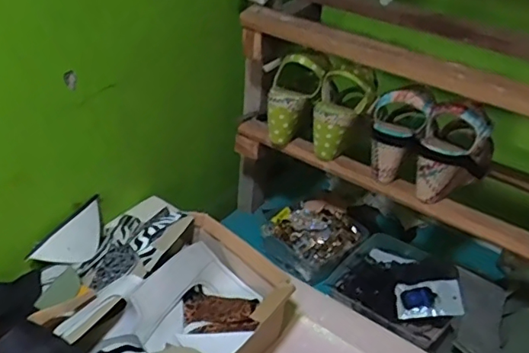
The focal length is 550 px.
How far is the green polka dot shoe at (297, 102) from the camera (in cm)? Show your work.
Edges: (310, 54), (273, 145)
Actual size across the view ≈ 15.7 cm
Apparent size = sqrt((310 - 273)^2 + (145 - 54)^2) = 98 px
Distance = focal length * actual size / apparent size = 550 * 15.7 / 98 = 88.1 cm
